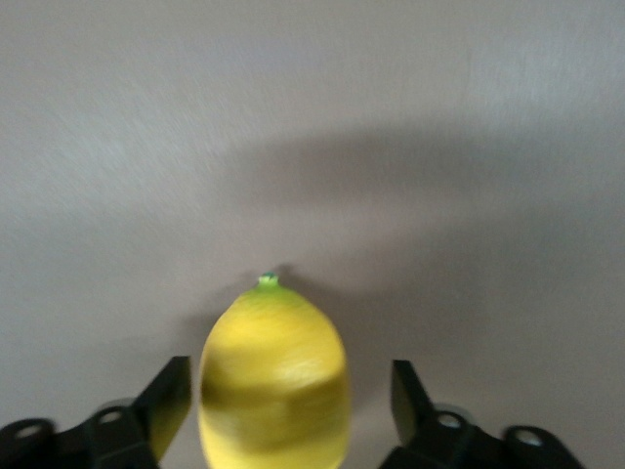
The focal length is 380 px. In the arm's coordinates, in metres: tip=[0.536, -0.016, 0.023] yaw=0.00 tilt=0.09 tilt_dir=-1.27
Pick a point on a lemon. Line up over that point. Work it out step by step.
Lemon: pixel (274, 405)
Where the gripper would land: (291, 381)
Offset right in the picture ≈ -0.005 m
Offset up in the picture ≈ 0.005 m, ignoring height (the point only appears below the landing spot because of the viewpoint)
Picture right, in the arm's axes = (cos(yaw), sin(yaw)) = (cos(0.00), sin(0.00)) = (1.000, 0.000)
Picture up, in the arm's axes = (-sin(yaw), cos(yaw)) = (0.000, 1.000)
Move = offset right × picture right + offset up × picture up = -0.005 × (1.000, 0.000) + 0.005 × (0.000, 1.000) = (-0.005, 0.005) m
Target = tip + move = (0.536, -0.016) + (-0.005, 0.005) = (0.531, -0.011) m
Length of the move = √((-0.005)² + 0.005²) = 0.007 m
Already lined up (within 0.02 m)? 0.007 < 0.02, so yes
